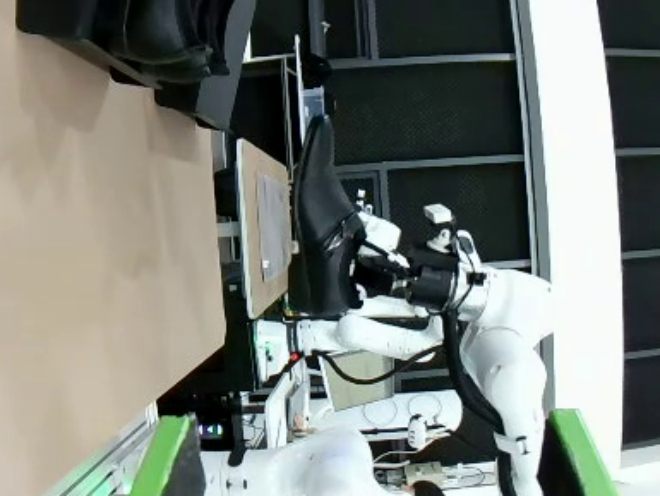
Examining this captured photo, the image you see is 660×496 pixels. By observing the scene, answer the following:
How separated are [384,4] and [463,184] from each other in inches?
63.32

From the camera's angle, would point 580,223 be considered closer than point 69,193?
No

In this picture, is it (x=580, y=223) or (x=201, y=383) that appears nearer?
(x=201, y=383)

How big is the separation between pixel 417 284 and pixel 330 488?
1.156ft

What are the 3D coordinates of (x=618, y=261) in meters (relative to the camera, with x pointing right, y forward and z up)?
(2.159, 4.327, -0.101)

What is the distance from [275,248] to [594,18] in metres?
3.368

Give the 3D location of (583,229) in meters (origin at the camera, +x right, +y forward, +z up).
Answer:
(1.876, 4.342, 0.143)

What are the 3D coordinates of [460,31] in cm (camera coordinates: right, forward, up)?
(103.5, 474.8, 175.4)

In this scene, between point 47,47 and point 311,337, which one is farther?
point 311,337

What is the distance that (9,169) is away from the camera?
453 mm

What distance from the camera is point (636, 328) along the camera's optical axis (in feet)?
14.735

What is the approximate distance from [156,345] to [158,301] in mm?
61

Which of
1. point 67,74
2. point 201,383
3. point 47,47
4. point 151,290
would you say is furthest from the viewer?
point 201,383

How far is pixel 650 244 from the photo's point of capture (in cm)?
443.9

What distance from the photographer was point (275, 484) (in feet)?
3.167

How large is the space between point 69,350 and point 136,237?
0.230 m

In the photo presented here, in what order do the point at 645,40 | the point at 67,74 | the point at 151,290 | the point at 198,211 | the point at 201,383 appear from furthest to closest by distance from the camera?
the point at 645,40
the point at 201,383
the point at 198,211
the point at 151,290
the point at 67,74

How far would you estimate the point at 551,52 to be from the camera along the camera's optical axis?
4.301 m

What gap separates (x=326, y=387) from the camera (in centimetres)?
275.2

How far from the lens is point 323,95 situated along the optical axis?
4.594m

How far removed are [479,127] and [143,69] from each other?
448.6 centimetres

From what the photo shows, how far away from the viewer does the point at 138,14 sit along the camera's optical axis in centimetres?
49.3

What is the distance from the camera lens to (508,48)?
4.718 m
